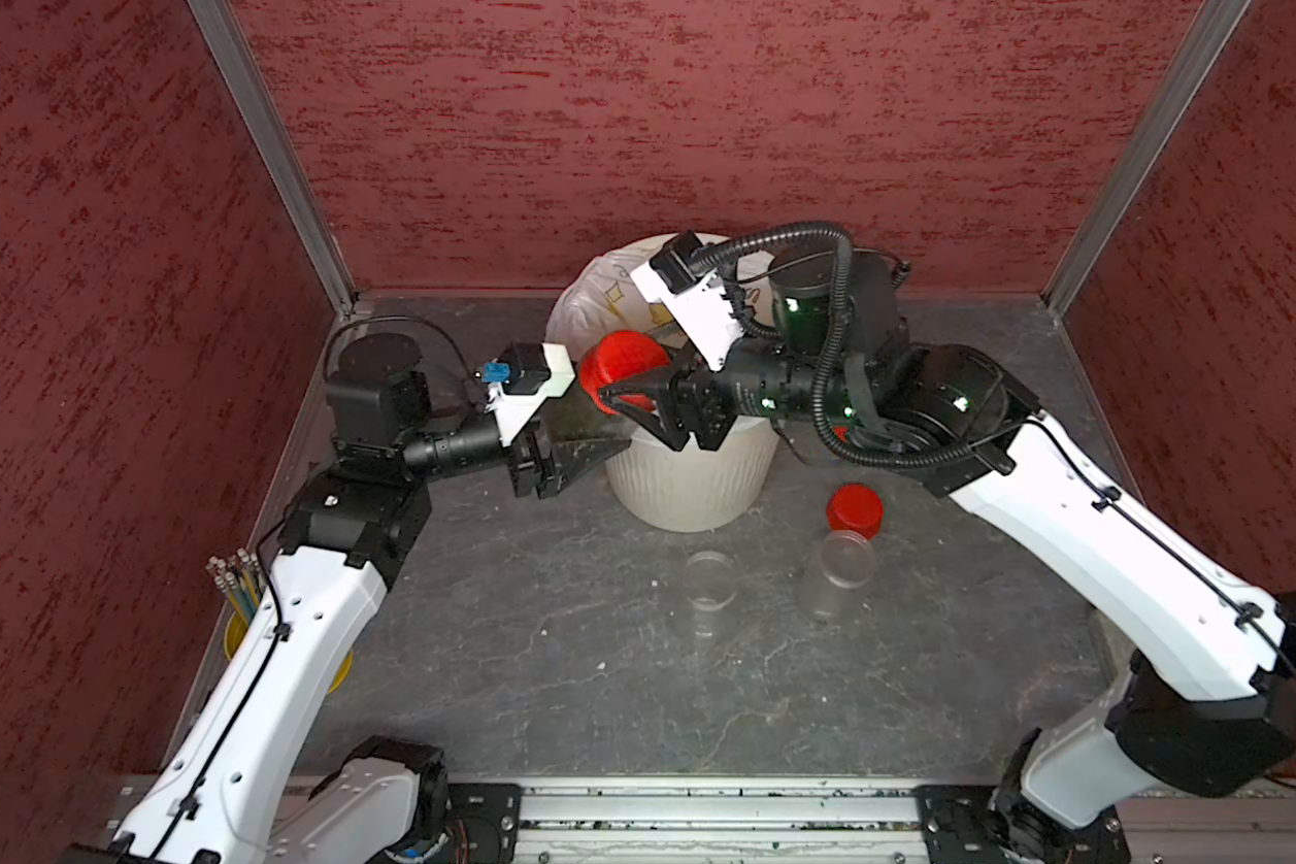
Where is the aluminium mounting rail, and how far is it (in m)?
(571, 826), 0.767 m
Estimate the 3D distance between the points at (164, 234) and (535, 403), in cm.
56.1
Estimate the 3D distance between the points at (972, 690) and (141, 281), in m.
1.023
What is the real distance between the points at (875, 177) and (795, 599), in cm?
60.2
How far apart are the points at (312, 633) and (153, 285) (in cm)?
54.9
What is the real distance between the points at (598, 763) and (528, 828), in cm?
9.1
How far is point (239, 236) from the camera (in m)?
0.984
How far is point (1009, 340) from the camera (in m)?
1.182
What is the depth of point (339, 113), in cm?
101.7
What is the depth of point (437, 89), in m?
0.984
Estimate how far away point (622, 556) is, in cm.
94.8
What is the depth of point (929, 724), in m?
0.824
